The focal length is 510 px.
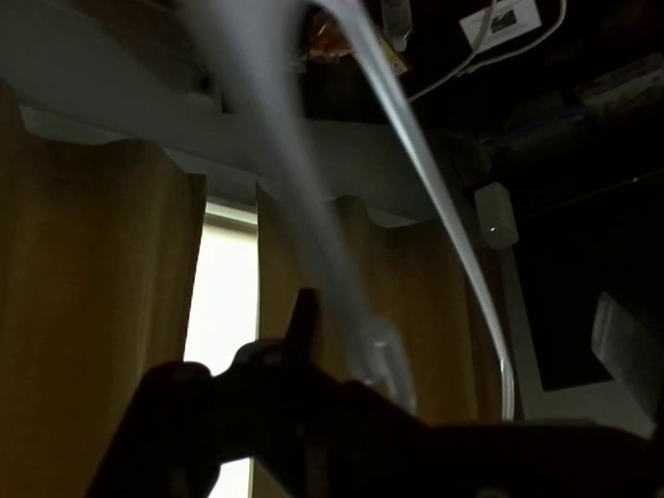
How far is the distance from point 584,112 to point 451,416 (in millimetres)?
1074

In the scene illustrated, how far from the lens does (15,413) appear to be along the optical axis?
37.12 inches

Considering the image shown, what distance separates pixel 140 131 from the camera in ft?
4.655

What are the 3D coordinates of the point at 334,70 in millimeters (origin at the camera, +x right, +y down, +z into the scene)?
(8, -480, 1366)

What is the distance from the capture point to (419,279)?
1.555 metres

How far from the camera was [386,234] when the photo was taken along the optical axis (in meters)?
1.627

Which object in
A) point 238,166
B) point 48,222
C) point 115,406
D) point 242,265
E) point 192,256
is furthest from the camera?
point 238,166

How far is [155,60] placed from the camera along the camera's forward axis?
1.571 metres

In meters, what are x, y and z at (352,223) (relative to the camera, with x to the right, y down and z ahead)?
(0.060, -0.074, 1.453)

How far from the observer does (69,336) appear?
1036 mm

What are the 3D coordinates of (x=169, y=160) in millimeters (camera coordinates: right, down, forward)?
(-392, -213, 1254)

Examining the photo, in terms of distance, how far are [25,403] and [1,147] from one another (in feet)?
1.639

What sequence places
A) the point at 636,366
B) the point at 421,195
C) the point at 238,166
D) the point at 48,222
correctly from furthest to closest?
the point at 421,195 > the point at 238,166 > the point at 48,222 > the point at 636,366

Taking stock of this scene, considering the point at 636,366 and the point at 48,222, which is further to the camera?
the point at 48,222

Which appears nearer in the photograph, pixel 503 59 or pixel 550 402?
pixel 503 59

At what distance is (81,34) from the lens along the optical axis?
147.7 centimetres

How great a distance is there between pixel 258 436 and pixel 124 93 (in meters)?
1.529

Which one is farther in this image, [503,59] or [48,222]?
[503,59]

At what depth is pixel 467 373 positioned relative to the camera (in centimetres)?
139.5

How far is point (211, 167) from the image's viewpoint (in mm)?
1416

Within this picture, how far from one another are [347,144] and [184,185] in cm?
63.4

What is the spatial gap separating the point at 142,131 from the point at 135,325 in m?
0.611

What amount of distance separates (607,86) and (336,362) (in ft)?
4.023
